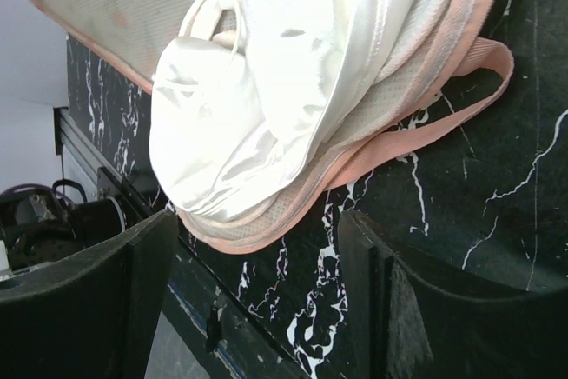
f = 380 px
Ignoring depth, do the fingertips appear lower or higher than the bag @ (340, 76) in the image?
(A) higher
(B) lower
(B) lower
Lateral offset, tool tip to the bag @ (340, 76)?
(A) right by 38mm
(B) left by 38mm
(A) right by 38mm
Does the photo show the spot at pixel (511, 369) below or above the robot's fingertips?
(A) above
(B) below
(B) below
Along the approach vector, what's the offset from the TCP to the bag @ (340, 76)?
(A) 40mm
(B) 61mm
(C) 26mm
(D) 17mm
(B) 61mm
